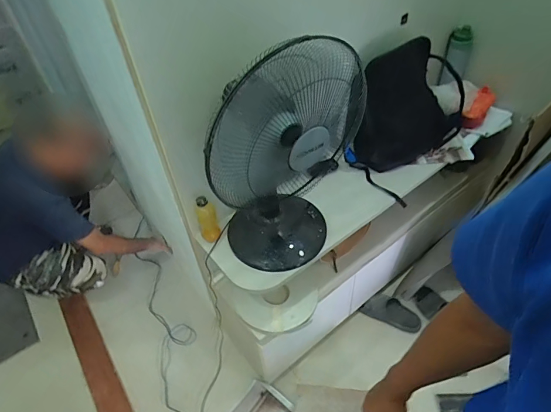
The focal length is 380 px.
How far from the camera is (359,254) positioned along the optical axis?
4.318 feet

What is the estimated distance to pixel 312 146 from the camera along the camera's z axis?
806 millimetres

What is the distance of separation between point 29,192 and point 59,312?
1.863ft

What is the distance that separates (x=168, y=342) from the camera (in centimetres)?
154.6

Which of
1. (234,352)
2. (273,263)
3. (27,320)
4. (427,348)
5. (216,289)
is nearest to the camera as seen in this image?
(427,348)

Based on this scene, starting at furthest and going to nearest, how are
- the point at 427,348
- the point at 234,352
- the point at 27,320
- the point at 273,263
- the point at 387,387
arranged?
the point at 27,320
the point at 234,352
the point at 273,263
the point at 387,387
the point at 427,348

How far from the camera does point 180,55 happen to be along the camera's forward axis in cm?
97.0

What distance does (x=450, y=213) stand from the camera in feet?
4.707

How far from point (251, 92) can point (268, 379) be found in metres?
1.053

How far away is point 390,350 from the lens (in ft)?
5.033

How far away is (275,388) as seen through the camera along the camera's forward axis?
136.9 cm

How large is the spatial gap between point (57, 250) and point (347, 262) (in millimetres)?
1126

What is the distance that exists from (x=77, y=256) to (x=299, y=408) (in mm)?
1009

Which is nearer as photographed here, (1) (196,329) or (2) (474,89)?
(2) (474,89)

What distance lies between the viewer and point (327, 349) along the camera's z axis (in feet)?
4.871

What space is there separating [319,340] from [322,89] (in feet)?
3.470

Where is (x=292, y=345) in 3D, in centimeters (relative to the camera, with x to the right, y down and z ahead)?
(6.4, 53.7, 145.4)

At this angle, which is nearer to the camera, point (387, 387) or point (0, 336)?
point (387, 387)

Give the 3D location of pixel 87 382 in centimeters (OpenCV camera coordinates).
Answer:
(-74.2, 69.5, 149.0)

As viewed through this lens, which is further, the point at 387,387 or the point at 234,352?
the point at 234,352

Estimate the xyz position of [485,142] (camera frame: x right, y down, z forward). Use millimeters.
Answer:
(743, -226, 1343)

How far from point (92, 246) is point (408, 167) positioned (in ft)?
3.919

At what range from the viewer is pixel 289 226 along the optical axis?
45.45 inches
